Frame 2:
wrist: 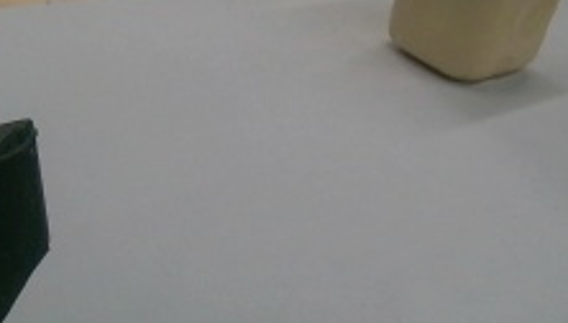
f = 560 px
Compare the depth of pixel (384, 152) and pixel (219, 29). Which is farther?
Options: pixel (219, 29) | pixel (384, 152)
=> pixel (219, 29)
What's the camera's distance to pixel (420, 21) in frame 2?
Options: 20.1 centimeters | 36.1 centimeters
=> 36.1 centimeters
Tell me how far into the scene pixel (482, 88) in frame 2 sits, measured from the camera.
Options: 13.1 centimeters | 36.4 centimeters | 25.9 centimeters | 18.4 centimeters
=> 36.4 centimeters
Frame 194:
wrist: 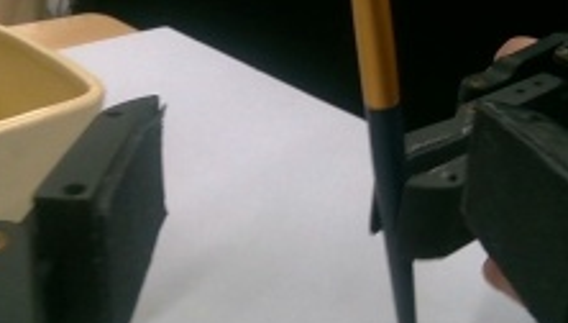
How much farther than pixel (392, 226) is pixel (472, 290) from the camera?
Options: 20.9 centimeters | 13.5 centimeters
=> 20.9 centimeters
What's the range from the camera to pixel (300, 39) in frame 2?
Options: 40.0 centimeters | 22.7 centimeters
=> 40.0 centimeters
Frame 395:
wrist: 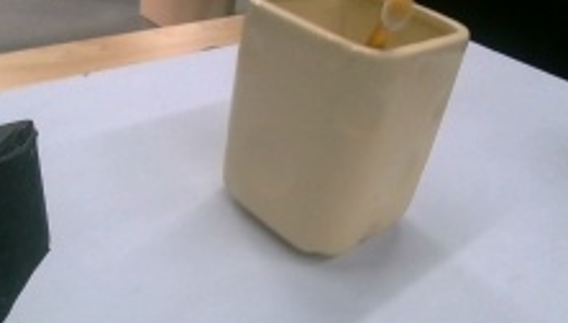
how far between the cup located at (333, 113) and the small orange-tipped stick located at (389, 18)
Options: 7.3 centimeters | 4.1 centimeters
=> 7.3 centimeters
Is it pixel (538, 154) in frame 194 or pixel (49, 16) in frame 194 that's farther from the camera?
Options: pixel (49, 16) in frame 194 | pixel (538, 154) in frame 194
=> pixel (49, 16) in frame 194
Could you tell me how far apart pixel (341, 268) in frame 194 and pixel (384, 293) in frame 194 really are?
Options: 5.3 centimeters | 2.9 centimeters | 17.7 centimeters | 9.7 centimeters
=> 2.9 centimeters
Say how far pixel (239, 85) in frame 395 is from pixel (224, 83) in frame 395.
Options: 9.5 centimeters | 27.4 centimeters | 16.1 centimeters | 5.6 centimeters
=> 16.1 centimeters
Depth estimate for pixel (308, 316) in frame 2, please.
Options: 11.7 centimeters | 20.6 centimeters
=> 20.6 centimeters
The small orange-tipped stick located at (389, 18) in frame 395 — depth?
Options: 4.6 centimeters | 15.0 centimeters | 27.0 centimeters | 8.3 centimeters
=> 27.0 centimeters
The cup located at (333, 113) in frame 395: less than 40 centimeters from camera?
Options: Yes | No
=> Yes
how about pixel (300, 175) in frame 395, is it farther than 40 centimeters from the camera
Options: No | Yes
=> No
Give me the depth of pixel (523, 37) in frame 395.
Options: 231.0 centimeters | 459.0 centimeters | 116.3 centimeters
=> 116.3 centimeters
